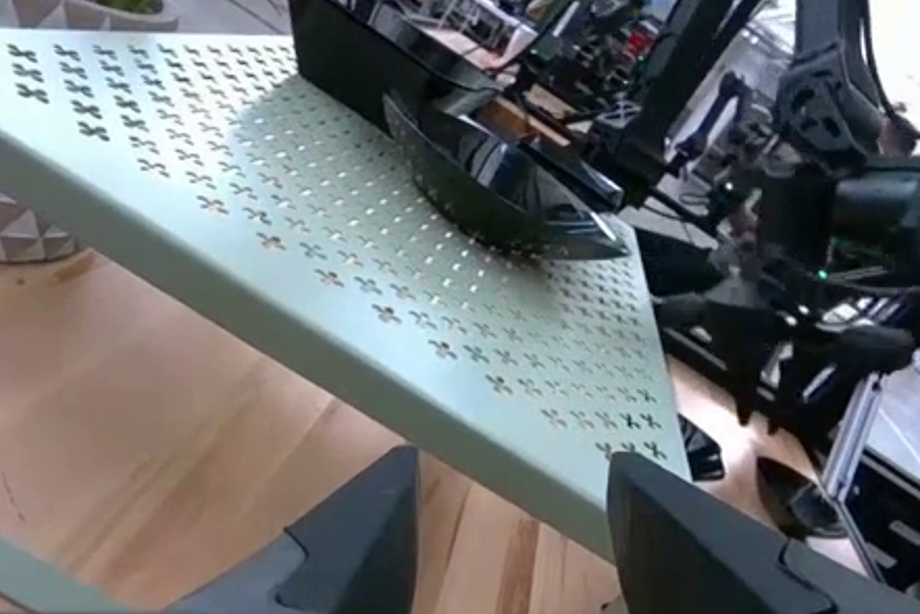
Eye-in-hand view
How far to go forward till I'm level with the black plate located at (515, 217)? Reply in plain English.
Moving straight along its axis, the tool tip reaches the level of the black plate located at (515, 217) after 12.9cm.
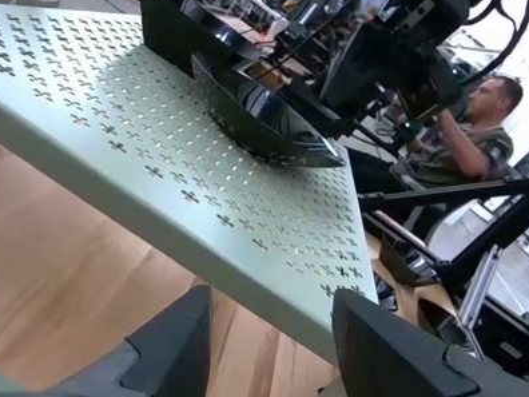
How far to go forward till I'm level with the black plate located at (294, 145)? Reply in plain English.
Moving straight along its axis, the tool tip reaches the level of the black plate located at (294, 145) after 13.0cm.
